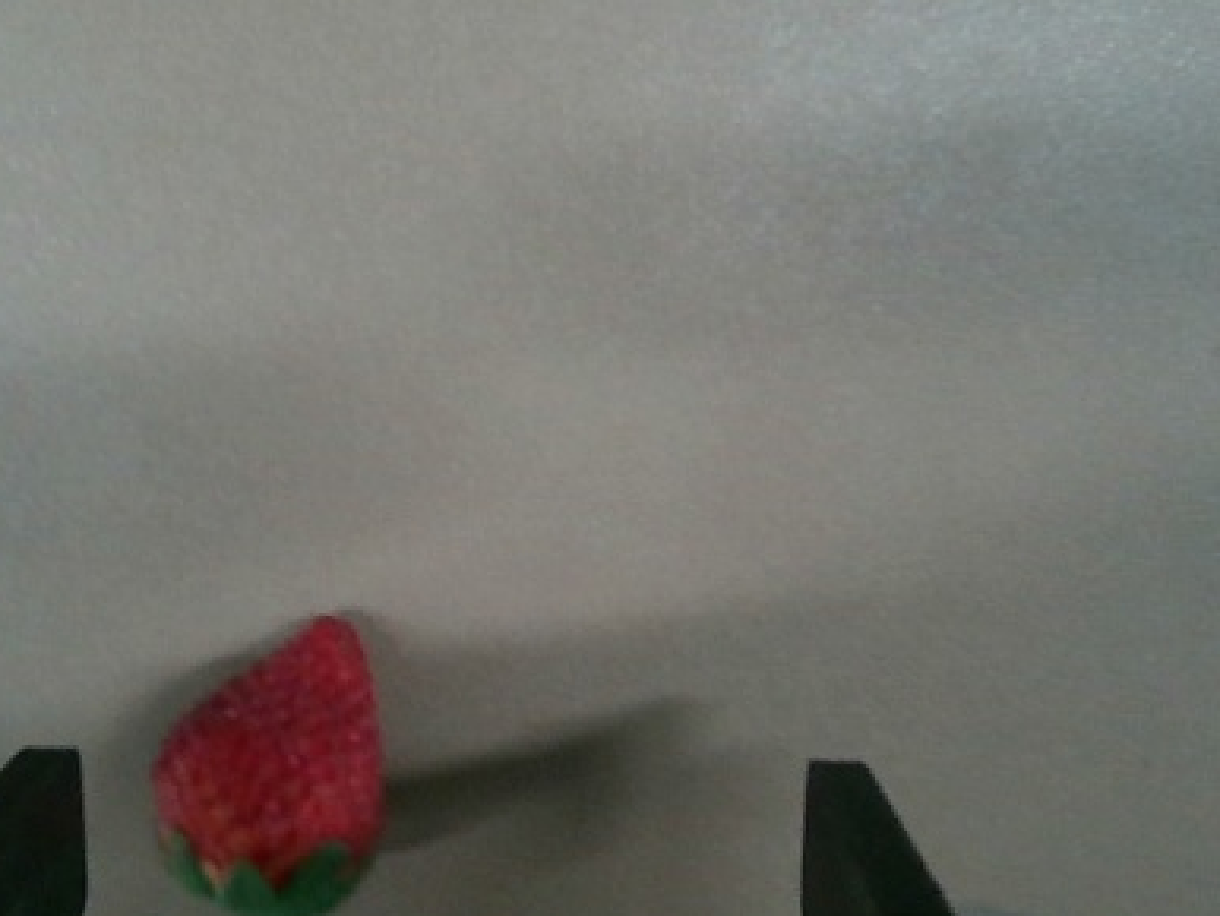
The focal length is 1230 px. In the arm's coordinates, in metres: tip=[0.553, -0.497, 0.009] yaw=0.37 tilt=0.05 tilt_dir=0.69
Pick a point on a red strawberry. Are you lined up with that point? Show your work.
Red strawberry: at (270, 775)
Spot straight below the gripper: (446, 784)
Gap right in the picture ≈ -0.022 m
Gap up in the picture ≈ 0.013 m
Picture right, in the arm's axes = (cos(yaw), sin(yaw)) = (cos(0.37), sin(0.37)) = (0.932, 0.362)
Picture up, in the arm's axes = (-sin(yaw), cos(yaw)) = (-0.362, 0.932)
Move = gap right × picture right + gap up × picture up = -0.022 × (0.932, 0.362) + 0.013 × (-0.362, 0.932) = (-0.025, 0.004) m
New position = tip + move = (0.553, -0.497) + (-0.025, 0.004) = (0.528, -0.493) m
Length of the move = √((-0.025)² + 0.004²) = 0.025 m
Lined up (within 0.02 m)? 0.025 ≥ 0.02, so no
